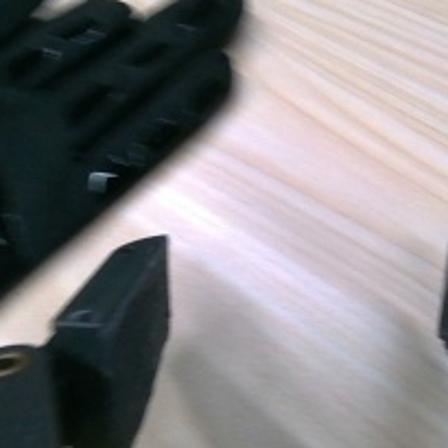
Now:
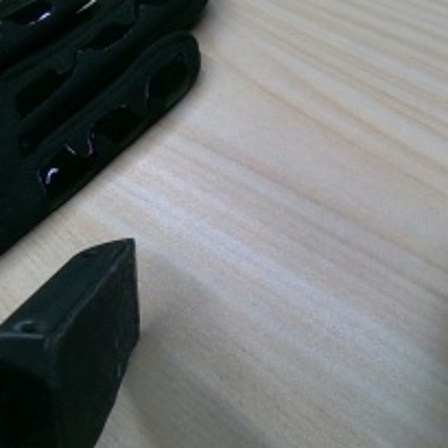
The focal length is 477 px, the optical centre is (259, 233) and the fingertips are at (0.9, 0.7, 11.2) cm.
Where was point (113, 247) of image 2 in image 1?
[150, 243]
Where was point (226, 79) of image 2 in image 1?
[262, 98]
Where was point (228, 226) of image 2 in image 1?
[263, 235]
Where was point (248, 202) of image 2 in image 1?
[282, 214]
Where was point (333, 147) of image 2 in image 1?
[360, 164]
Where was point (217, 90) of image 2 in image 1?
[253, 108]
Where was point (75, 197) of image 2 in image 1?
[118, 205]
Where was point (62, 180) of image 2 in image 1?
[106, 187]
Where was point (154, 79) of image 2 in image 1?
[190, 95]
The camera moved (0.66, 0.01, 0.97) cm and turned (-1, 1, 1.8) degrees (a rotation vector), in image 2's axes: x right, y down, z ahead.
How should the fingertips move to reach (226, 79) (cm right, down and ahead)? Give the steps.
In image 1: (262, 98)
Lens distortion: small
With the camera's turn undone = (262, 98) rotated by (1, -1, -1.8) degrees = (249, 89)
Parallax in x = 249 − 226 = 23 px
Pixels from centre = 249 − 259 = -10 px
Depth = (focal length × move right − pixels from centre × move ahead) / parallax = (477 × 0.66 − (-10) × 0.97) / 23 = (314.82 − (-9.7)) / 23 = 324.52 / 23 = 14.1 cm
Right of the camera = (x − centre x) × depth / focal length = (226 − 259) × 14.1 / 477 = -1.0 cm
Down from the camera = (y − centre y) × depth / focal length = (79 − 233) × 14.1 / 477 = -4.6 cm
Offset = (right, down, depth) − fingertips = (-1.0, -4.6, 14.1) − (0.9, 0.7, 11.2) = (-1.9, -5.3, 2.9) cm
Would the fingertips close on that exact spot? no
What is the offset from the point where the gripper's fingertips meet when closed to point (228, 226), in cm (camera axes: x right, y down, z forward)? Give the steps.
In image 1: (263, 235)
Lens distortion: small
With the camera's turn undone = (263, 235) rotated by (1, -1, -1.8) degrees = (255, 227)
Parallax in x = 255 − 228 = 27 px
Pixels from centre = 255 − 259 = -4 px
Depth = (focal length × move right − pixels from centre × move ahead) / parallax = (477 × 0.66 − (-4) × 0.97) / 27 = (314.82 − (-3.88)) / 27 = 318.7 / 27 = 11.8 cm
Right of the camera = (x − centre x) × depth / focal length = (228 − 259) × 11.8 / 477 = -0.8 cm
Down from the camera = (y − centre y) × depth / focal length = (226 − 233) × 11.8 / 477 = -0.2 cm
Offset = (right, down, depth) − fingertips = (-0.8, -0.2, 11.8) − (0.9, 0.7, 11.2) = (-1.7, -0.9, 0.6) cm
Would the fingertips close on that exact spot? maybe
